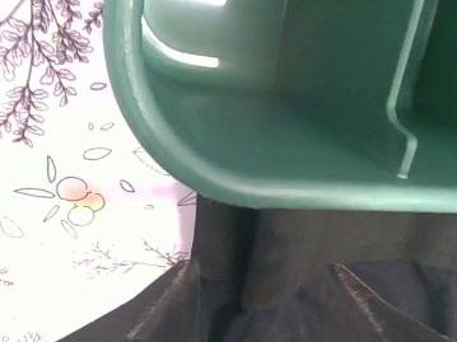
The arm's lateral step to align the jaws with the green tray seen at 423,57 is 6.0 cm to the right.
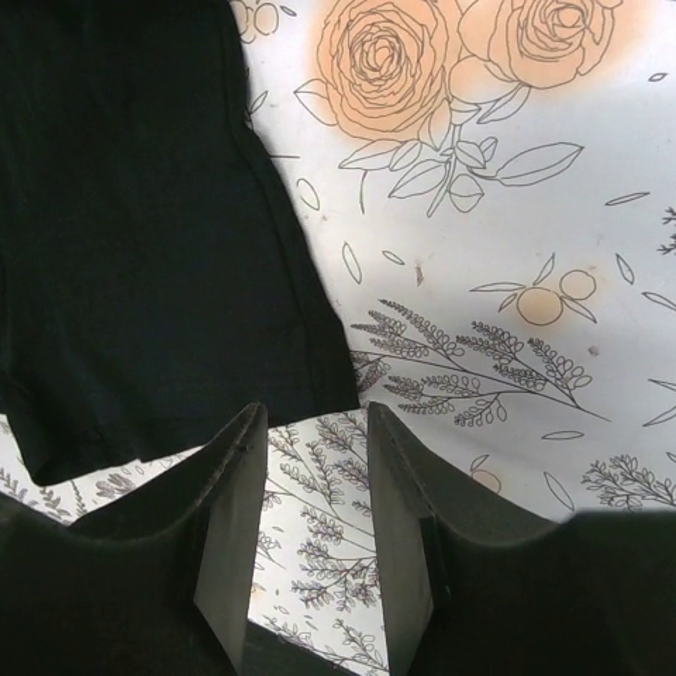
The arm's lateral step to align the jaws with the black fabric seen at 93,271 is 8.8 cm to the left.
